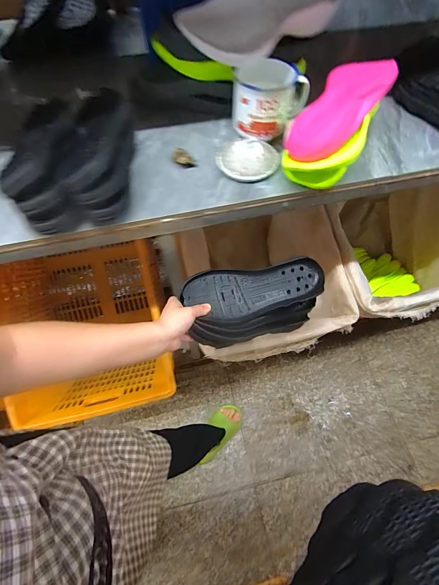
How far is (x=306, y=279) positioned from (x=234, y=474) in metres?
0.866

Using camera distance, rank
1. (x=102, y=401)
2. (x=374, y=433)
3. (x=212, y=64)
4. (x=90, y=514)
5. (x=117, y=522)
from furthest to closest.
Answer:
(x=374, y=433)
(x=102, y=401)
(x=212, y=64)
(x=117, y=522)
(x=90, y=514)

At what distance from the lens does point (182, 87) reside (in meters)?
0.561

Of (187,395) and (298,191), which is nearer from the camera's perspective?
(298,191)

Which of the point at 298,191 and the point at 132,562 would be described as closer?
the point at 298,191

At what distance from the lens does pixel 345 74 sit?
47.2 cm

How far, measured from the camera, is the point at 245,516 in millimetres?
1046

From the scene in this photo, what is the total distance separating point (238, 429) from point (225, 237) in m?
0.782

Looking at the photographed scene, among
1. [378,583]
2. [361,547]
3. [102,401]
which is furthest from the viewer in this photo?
[102,401]

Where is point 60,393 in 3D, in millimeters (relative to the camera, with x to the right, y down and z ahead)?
(-541, 346, 1005)

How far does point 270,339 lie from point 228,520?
0.713 meters

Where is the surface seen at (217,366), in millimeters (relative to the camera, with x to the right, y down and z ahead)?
(-11, 325, 1294)

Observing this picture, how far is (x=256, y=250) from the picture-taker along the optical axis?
1.299m

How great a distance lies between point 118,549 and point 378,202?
1.390 metres

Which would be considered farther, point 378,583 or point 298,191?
point 298,191

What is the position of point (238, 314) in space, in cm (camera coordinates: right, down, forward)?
(3.6, 4.3, 57.4)

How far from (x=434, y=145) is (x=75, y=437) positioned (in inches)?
31.64

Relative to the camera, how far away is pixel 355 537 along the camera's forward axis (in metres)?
0.292

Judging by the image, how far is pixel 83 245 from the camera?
478 mm

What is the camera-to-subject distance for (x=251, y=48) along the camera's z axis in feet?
1.569

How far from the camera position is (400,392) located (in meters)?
1.250

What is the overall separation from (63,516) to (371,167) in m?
0.697

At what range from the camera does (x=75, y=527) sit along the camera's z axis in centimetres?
36.2
